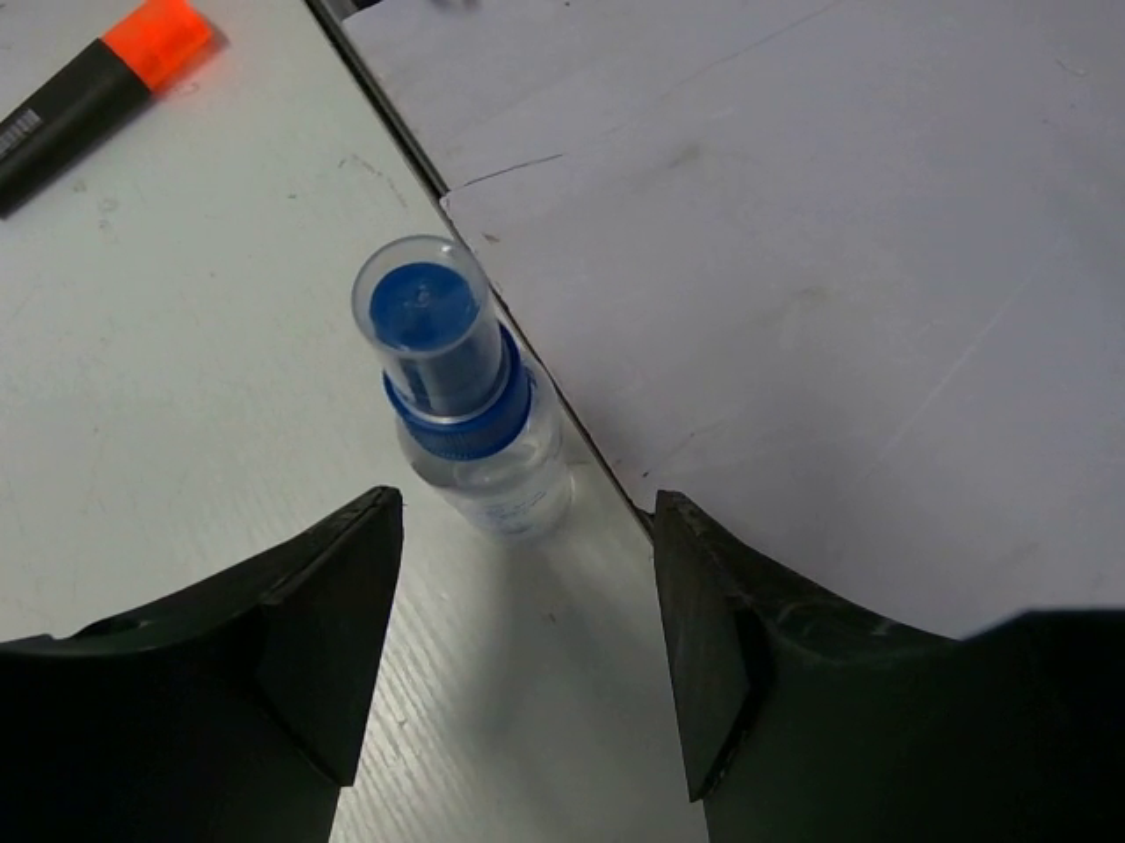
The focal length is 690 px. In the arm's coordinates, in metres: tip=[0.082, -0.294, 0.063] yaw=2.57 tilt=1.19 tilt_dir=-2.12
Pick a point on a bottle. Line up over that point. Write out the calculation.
Bottle: pixel (461, 390)
Where the gripper would land: (524, 505)
Offset right in the image ~ -0.004 m
Offset up in the image ~ 0.006 m
Image right, in the arm's axes = (cos(yaw), sin(yaw)) = (cos(2.57), sin(2.57)) = (-0.841, 0.541)
Image up, in the arm's axes = (-sin(yaw), cos(yaw)) = (-0.541, -0.841)
Move = offset right * image right + offset up * image up = -0.004 * (-0.841, 0.541) + 0.006 * (-0.541, -0.841) = (0.000, -0.007) m
Goal = tip + move = (0.082, -0.294) + (0.000, -0.007) = (0.082, -0.301) m
Distance to move = sqrt(0.000**2 + (-0.007)**2) = 0.007 m
Lined up to begin with (within 0.02 m)? 0.007 < 0.02, so yes
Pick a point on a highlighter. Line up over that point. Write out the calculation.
Highlighter: pixel (88, 95)
Where the gripper would land: (524, 505)
Offset right in the image ~ -0.164 m
Offset up in the image ~ 0.159 m
Image right, in the arm's axes = (cos(yaw), sin(yaw)) = (cos(2.57), sin(2.57)) = (-0.841, 0.541)
Image up, in the arm's axes = (-sin(yaw), cos(yaw)) = (-0.541, -0.841)
Move = offset right * image right + offset up * image up = -0.164 * (-0.841, 0.541) + 0.159 * (-0.541, -0.841) = (0.052, -0.222) m
Goal = tip + move = (0.082, -0.294) + (0.052, -0.222) = (0.134, -0.516) m
Distance to move = sqrt(0.052**2 + (-0.222)**2) = 0.228 m
Lined up to begin with (within 0.02 m)? 0.228 >= 0.02, so no
